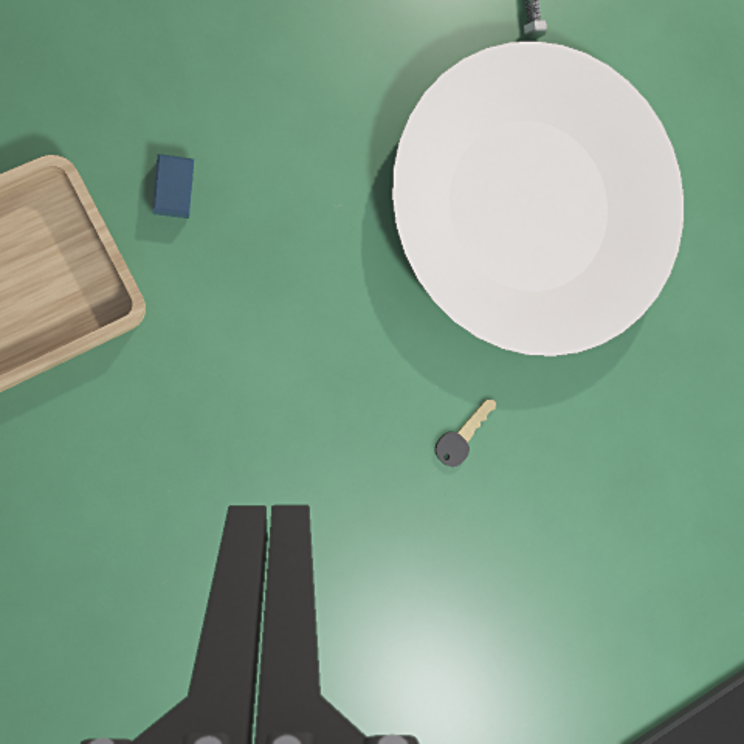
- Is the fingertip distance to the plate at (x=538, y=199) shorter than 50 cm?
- Yes
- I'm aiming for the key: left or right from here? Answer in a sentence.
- It's right for the key.
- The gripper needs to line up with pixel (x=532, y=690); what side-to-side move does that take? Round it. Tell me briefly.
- Close to 14 cm to the right.
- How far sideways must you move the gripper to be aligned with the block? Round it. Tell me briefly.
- 7 cm to the left.
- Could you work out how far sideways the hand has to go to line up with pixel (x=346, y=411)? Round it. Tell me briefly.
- Best guess: 3 cm to the right.
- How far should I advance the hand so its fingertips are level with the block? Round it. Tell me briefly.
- Approx. 26 cm.
